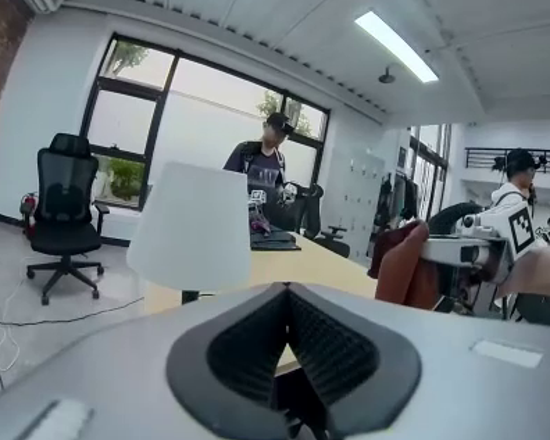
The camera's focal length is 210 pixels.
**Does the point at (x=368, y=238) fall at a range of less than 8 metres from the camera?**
Yes.

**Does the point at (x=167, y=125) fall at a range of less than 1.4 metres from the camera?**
No.

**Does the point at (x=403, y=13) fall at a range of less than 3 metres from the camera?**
Yes.

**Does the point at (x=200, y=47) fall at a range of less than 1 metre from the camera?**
No.

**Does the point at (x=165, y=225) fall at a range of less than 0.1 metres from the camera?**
No.

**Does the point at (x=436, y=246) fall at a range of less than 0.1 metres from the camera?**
No.

